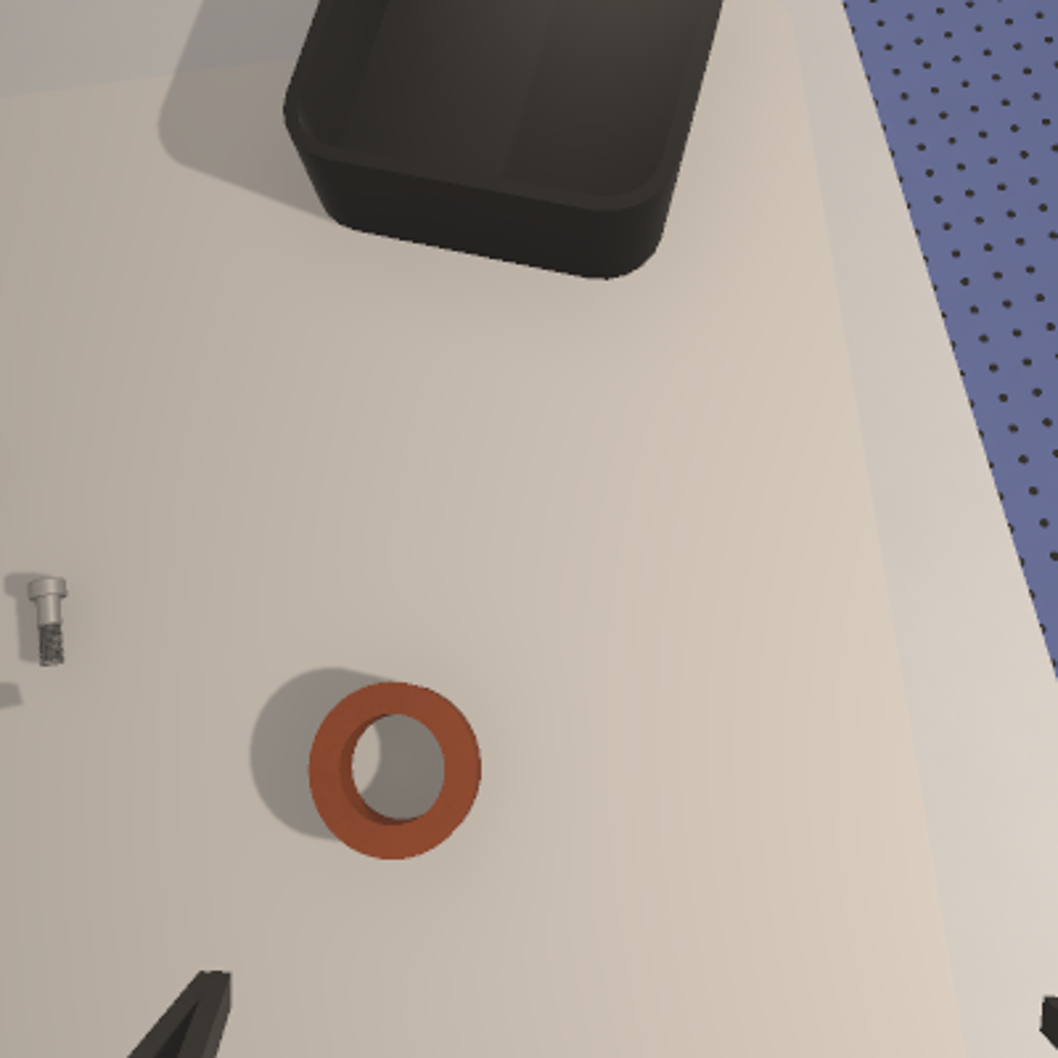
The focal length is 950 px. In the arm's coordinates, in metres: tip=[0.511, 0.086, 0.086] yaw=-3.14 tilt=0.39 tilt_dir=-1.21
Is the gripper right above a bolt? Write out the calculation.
Bolt: pixel (48, 617)
Going straight down, the gripper lands at: (590, 835)
Error right in the image ≈ -0.180 m
Error up in the image ≈ 0.062 m
Image right, in the arm's axes = (cos(yaw), sin(yaw)) = (cos(-3.14), sin(-3.14)) = (-1.000, -0.002)
Image up, in the arm's axes = (-sin(yaw), cos(yaw)) = (0.002, -1.000)
Move = error right × image right + error up × image up = -0.180 × (-1.000, -0.002) + 0.062 × (0.002, -1.000) = (0.180, -0.062) m
New position = tip + move = (0.511, 0.086) + (0.180, -0.062) = (0.691, 0.024) m
Length of the move = √(0.180² + (-0.062)²) = 0.190 m
Lined up (within 0.02 m)? 0.190 ≥ 0.02, so no
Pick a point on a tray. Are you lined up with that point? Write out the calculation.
Tray: pixel (517, 48)
Going straight down, the gripper lands at: (590, 835)
Error right in the image ≈ -0.024 m
Error up in the image ≈ 0.278 m
Image right, in the arm's axes = (cos(yaw), sin(yaw)) = (cos(-3.14), sin(-3.14)) = (-1.000, -0.002)
Image up, in the arm's axes = (-sin(yaw), cos(yaw)) = (0.002, -1.000)
Move = error right × image right + error up × image up = -0.024 × (-1.000, -0.002) + 0.278 × (0.002, -1.000) = (0.025, -0.278) m
New position = tip + move = (0.511, 0.086) + (0.025, -0.278) = (0.536, -0.192) m
Length of the move = √(0.025² + (-0.278)²) = 0.279 m
Lined up (within 0.02 m)? 0.279 ≥ 0.02, so no
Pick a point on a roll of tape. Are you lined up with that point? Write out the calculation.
Roll of tape: pixel (345, 792)
Going straight down, the gripper lands at: (590, 835)
Error right in the image ≈ -0.073 m
Error up in the image ≈ 0.011 m
Image right, in the arm's axes = (cos(yaw), sin(yaw)) = (cos(-3.14), sin(-3.14)) = (-1.000, -0.002)
Image up, in the arm's axes = (-sin(yaw), cos(yaw)) = (0.002, -1.000)
Move = error right × image right + error up × image up = -0.073 × (-1.000, -0.002) + 0.011 × (0.002, -1.000) = (0.073, -0.011) m
New position = tip + move = (0.511, 0.086) + (0.073, -0.011) = (0.584, 0.075) m
Length of the move = √(0.073² + (-0.011)²) = 0.074 m
Lined up (within 0.02 m)? 0.074 ≥ 0.02, so no
